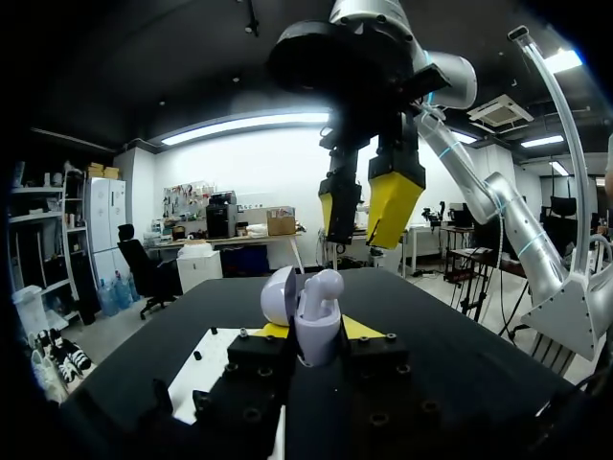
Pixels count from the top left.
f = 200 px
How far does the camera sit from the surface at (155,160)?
Approx. 277 cm.
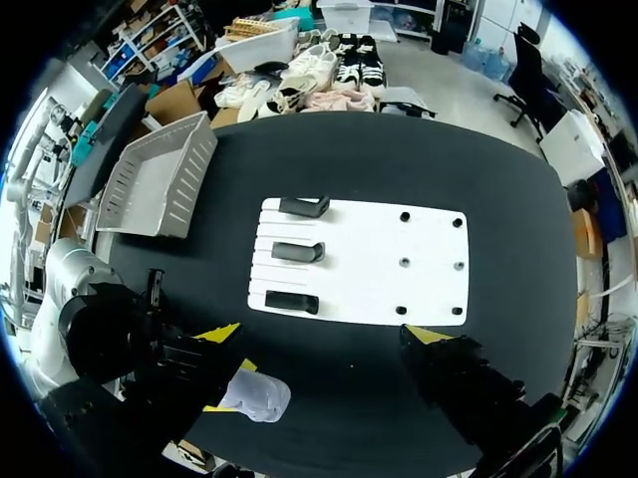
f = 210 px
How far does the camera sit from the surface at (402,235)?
Approx. 26 cm.
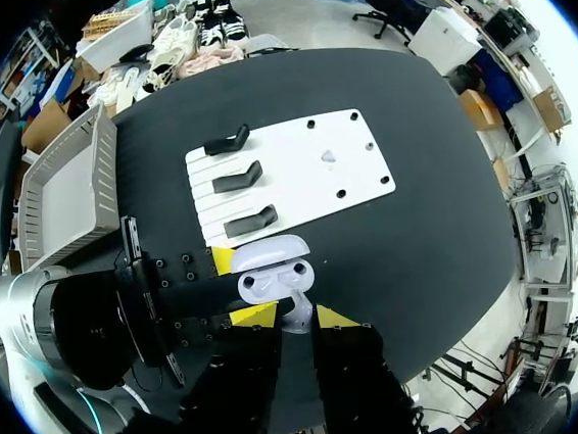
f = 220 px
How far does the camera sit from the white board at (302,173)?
Approx. 31 cm.
